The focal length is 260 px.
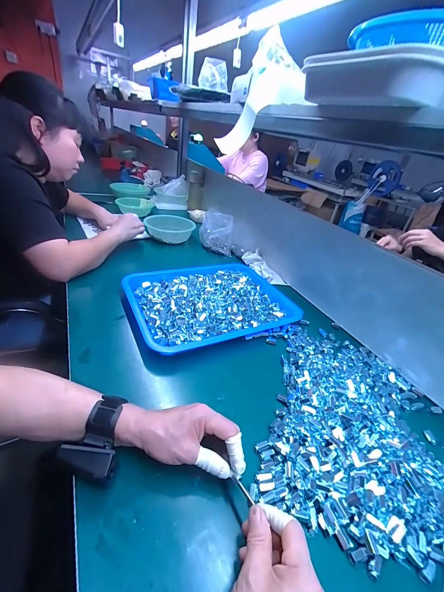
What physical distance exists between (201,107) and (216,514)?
3.588 ft

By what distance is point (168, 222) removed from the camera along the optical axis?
3.409 feet

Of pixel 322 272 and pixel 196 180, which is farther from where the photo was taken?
pixel 196 180

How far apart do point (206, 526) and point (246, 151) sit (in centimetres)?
233.3

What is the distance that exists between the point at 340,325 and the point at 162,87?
167.6 cm

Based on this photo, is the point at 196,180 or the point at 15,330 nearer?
the point at 15,330

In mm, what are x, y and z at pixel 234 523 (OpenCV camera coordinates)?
(15, 269, 310)

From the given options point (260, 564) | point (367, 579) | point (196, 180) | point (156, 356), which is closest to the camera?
point (260, 564)

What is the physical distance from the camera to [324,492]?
335 millimetres

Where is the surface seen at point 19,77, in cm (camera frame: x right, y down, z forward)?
(-49.1, -53.2, 63.9)

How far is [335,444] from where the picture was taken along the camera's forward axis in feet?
1.284

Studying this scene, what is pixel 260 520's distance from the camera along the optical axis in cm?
27.1

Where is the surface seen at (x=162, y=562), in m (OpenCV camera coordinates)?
(-0.062, 0.276, 0.272)

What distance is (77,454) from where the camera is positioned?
1.024ft

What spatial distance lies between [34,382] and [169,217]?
32.34 inches

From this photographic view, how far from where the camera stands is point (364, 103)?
418 millimetres

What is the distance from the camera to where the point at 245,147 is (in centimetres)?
209.3

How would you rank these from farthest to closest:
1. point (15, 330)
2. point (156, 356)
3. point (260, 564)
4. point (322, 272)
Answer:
point (15, 330) > point (322, 272) > point (156, 356) > point (260, 564)

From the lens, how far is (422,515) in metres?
0.320

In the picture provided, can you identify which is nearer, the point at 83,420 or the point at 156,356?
the point at 83,420

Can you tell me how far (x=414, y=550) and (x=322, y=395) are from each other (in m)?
0.199

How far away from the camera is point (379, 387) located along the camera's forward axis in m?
0.510

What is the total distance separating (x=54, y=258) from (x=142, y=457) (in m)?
0.510
